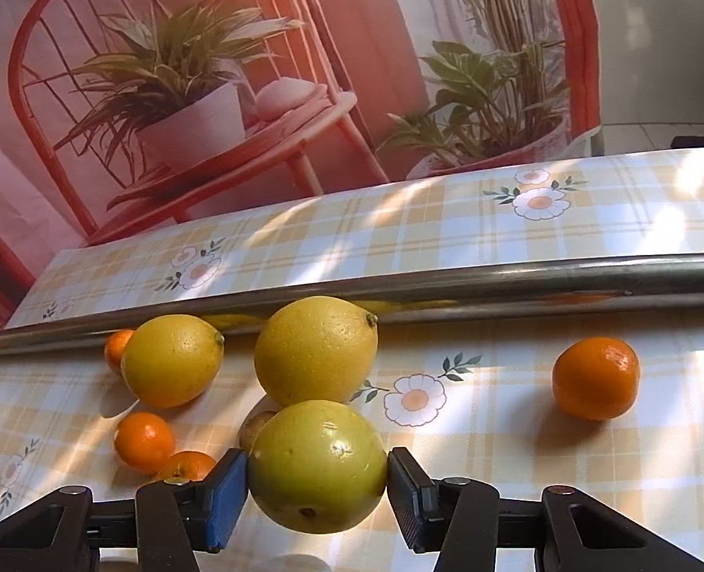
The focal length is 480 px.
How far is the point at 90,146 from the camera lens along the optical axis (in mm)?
534

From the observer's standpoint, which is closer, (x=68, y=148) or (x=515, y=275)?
(x=515, y=275)

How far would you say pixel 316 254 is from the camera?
0.34 meters

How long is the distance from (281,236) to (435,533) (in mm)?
308

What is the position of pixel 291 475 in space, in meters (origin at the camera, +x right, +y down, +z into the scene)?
(-0.015, 0.048, 0.115)

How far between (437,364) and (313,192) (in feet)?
1.62

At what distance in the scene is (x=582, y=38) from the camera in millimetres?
691

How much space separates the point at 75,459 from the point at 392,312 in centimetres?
23.7

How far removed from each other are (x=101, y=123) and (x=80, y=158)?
5.5 cm

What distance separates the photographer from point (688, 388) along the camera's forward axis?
0.580 feet

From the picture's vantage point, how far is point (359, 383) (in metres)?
0.22

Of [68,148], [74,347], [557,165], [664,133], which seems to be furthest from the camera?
[664,133]

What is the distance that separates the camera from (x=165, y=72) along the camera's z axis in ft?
1.71

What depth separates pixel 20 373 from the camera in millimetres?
379

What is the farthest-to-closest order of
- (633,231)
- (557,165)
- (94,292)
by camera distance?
(94,292) > (557,165) > (633,231)

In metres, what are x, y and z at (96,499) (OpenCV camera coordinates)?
(-0.158, 0.129, 0.243)

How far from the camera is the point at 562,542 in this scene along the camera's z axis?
0.07m

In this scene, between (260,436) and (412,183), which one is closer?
(260,436)

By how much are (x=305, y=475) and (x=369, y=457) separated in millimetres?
18

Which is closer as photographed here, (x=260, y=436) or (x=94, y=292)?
(x=260, y=436)

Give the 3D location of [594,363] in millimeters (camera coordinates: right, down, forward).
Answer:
(99, 29, 174)

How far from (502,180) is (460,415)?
195 millimetres

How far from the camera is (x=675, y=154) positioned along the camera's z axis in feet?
0.97
